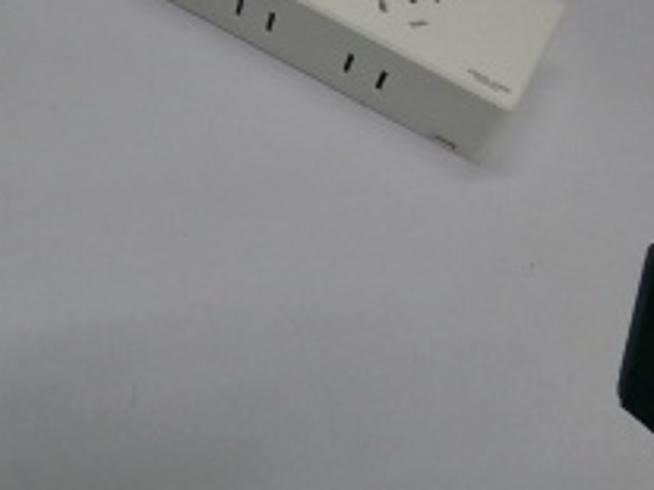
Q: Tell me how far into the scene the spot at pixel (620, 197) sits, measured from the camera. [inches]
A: 10.0in
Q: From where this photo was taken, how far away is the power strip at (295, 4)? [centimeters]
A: 23.3cm
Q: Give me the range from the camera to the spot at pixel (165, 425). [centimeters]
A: 15.0cm
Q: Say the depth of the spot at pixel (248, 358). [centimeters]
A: 16.8cm
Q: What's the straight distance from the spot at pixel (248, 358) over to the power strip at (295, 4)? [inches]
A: 5.0in
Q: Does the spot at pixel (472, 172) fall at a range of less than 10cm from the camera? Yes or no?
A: No
